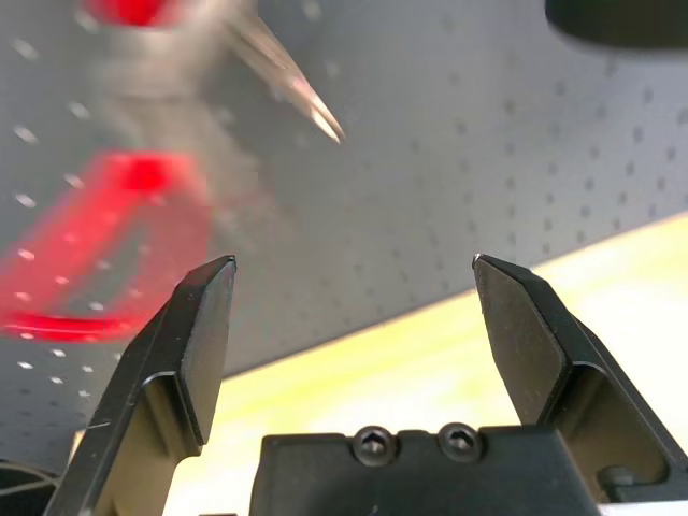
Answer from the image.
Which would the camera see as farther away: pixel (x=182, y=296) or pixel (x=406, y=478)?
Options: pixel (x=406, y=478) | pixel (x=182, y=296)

pixel (x=182, y=296)

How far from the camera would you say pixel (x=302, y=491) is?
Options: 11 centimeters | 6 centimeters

6 centimeters

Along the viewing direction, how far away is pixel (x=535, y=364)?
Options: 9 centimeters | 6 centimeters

9 centimeters

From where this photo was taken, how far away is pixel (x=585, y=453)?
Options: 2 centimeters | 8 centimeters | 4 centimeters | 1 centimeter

8 centimeters

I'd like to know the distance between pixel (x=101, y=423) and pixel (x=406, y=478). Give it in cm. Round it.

5 centimeters

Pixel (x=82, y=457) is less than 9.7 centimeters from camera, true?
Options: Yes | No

Yes

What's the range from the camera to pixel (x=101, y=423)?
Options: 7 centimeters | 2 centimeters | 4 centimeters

7 centimeters

